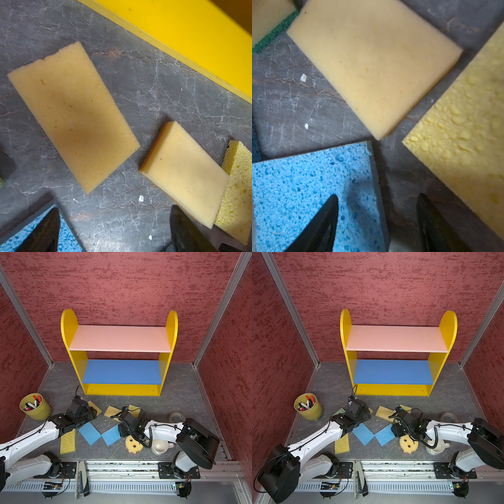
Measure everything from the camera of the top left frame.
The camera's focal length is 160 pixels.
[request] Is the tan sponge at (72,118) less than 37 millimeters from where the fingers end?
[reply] no
